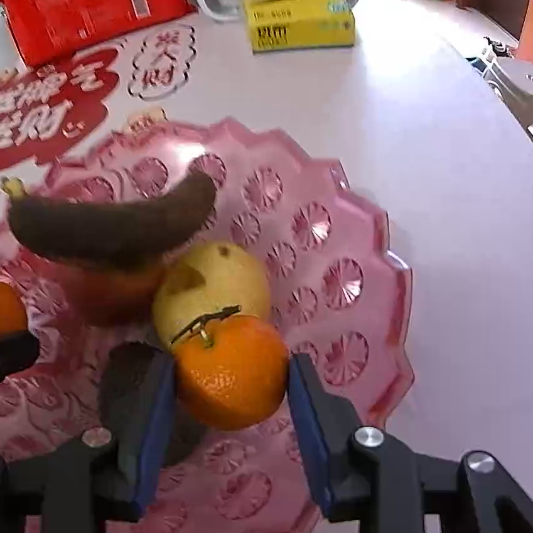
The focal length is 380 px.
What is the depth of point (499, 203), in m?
0.27
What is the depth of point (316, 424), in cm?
8.4
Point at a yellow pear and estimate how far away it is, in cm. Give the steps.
Location: (211, 281)
Opposite edges: (154, 300), (267, 272)
Apparent span = √((267 − 154)² + (300 − 272)²) = 116 px
True span ≈ 6.4 cm
Distance = focal length × true span / apparent span = 380 × 6.4 / 116 = 21.0 cm
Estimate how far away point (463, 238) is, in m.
0.26
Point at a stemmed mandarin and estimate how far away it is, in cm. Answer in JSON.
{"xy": [233, 372], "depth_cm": 10.9}
